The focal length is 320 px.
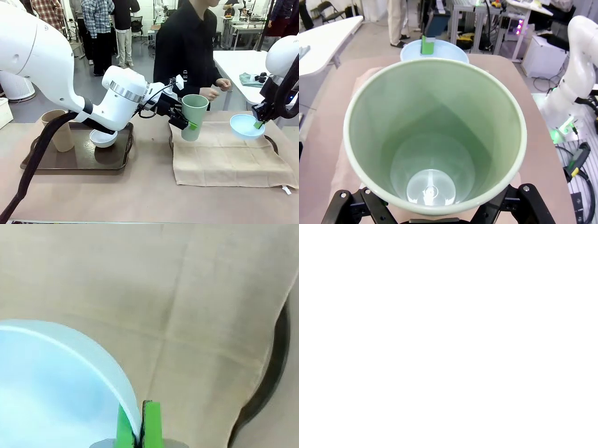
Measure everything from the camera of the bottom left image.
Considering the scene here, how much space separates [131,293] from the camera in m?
0.26

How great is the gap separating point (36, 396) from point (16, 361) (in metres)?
0.02

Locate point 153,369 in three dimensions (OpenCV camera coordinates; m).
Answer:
(0.003, 0.028, 0.270)

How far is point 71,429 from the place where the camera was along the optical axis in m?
0.17

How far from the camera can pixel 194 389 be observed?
272 mm

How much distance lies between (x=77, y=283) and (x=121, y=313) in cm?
4.5

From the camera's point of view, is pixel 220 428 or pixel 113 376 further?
pixel 220 428

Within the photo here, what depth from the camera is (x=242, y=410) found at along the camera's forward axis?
0.839 feet

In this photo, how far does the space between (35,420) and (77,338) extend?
6.6 cm

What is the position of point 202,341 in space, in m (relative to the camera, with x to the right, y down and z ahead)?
(0.043, 0.005, 0.260)

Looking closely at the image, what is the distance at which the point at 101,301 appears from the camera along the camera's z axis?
262 millimetres

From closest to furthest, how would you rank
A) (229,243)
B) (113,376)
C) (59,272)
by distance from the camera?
(113,376), (229,243), (59,272)

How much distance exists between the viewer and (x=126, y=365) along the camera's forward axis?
0.27 m

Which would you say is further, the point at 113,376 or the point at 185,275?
the point at 185,275

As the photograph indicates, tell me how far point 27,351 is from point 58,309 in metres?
0.12

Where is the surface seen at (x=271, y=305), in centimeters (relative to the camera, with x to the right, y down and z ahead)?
(9.3, -2.3, 23.5)

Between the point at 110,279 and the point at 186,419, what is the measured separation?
137 millimetres

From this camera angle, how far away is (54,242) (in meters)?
0.26

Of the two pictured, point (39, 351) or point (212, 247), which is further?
point (212, 247)

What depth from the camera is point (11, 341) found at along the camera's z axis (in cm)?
14.8

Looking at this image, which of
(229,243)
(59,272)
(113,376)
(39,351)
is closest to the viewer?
(113,376)

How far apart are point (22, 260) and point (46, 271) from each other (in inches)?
1.01

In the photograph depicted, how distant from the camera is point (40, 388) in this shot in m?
0.16
